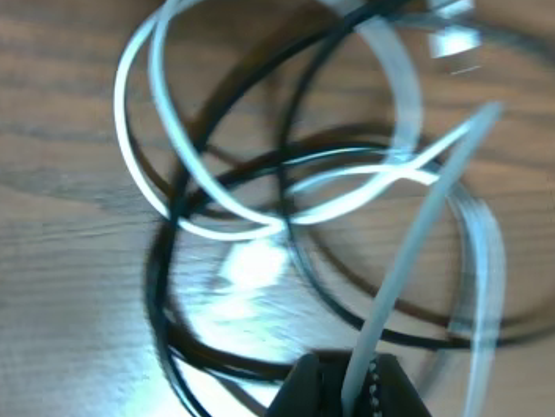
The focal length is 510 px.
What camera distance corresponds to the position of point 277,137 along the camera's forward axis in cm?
17.6

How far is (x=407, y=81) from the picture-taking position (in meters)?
0.178

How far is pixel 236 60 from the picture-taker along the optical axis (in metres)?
0.168

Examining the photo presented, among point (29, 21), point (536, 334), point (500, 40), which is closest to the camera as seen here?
point (29, 21)

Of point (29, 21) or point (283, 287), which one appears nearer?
point (29, 21)

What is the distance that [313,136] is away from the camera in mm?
178

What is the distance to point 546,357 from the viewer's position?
0.711 ft

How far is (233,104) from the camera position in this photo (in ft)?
0.562

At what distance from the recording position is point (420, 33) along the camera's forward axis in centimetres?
17.4

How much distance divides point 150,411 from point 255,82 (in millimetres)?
123

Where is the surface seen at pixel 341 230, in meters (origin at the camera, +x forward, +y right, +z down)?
(0.187, 0.024, 0.008)

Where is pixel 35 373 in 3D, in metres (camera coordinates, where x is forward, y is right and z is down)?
(0.183, -0.080, 0.055)

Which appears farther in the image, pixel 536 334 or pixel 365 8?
pixel 536 334

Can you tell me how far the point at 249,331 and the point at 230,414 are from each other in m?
0.035

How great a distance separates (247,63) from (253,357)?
0.106m

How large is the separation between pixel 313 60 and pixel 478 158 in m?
0.074

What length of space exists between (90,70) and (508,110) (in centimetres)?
14.7

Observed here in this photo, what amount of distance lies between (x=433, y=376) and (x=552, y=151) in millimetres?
106

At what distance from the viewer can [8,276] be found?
17.4cm

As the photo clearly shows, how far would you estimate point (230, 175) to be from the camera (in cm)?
17.6

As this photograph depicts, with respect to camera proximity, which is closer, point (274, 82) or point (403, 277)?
point (274, 82)

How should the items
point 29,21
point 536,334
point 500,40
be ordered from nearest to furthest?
1. point 29,21
2. point 500,40
3. point 536,334

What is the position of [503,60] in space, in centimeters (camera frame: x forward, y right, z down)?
(18.1, 8.5, -5.6)
